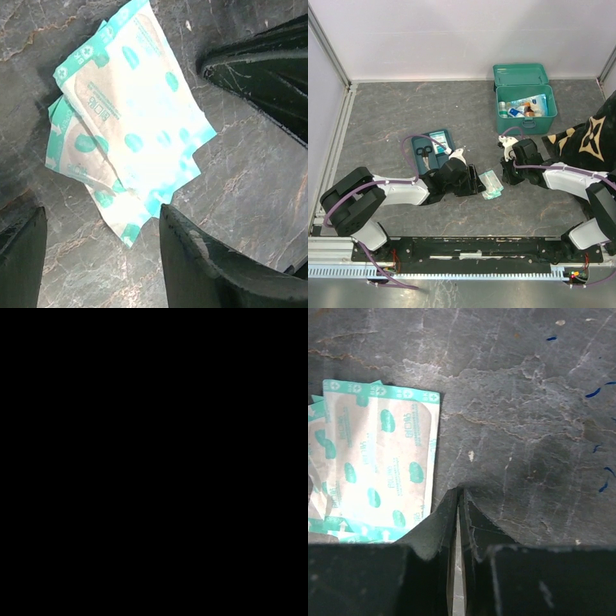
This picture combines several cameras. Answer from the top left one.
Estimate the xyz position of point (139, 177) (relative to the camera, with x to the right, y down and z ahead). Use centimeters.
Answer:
(-0.8, 1.2, 17.6)

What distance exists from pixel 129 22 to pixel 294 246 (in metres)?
0.274

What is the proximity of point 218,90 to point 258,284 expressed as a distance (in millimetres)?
156

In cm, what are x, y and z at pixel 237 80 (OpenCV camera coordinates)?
(4.1, -3.7, 18.6)

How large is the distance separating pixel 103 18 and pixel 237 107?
0.370ft

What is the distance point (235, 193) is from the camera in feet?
0.825

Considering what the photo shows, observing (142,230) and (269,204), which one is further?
(269,204)

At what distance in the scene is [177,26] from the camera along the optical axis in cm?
18.1

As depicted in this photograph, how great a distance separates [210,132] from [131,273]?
0.092 meters

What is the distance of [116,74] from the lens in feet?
0.500

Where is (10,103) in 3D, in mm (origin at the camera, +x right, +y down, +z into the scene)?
(-54, -19, 128)

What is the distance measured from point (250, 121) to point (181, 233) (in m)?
0.153

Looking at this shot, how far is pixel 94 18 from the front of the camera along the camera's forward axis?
0.480 ft

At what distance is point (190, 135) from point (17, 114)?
0.319 ft

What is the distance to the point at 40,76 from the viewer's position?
0.135m

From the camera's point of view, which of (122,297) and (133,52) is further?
(122,297)

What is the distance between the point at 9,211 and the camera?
13.6 cm

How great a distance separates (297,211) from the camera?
0.328 m

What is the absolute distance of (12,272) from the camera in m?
0.090

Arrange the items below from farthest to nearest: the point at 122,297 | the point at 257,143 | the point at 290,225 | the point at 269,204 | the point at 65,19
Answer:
1. the point at 290,225
2. the point at 269,204
3. the point at 257,143
4. the point at 122,297
5. the point at 65,19

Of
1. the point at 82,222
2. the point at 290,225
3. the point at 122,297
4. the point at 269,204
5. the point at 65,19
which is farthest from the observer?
the point at 290,225

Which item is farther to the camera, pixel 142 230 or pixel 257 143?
pixel 257 143

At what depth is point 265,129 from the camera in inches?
10.23
